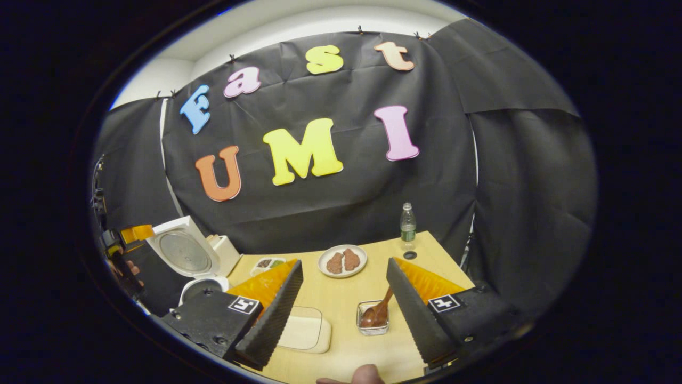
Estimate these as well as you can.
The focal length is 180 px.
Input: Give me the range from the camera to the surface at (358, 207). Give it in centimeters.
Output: 82.6 centimeters
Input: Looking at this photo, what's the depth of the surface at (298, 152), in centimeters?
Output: 78.9 centimeters
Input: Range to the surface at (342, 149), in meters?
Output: 0.788 meters
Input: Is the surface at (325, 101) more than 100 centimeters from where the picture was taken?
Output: No
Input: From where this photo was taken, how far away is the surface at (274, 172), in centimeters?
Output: 79.5 centimeters
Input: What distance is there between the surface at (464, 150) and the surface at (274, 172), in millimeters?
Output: 1040 millimeters
